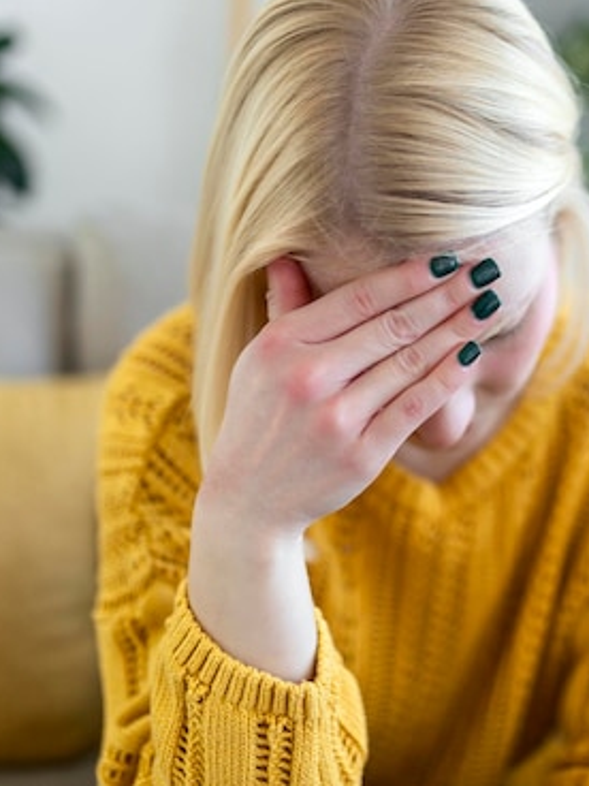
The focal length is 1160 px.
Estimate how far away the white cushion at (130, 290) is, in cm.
138.5
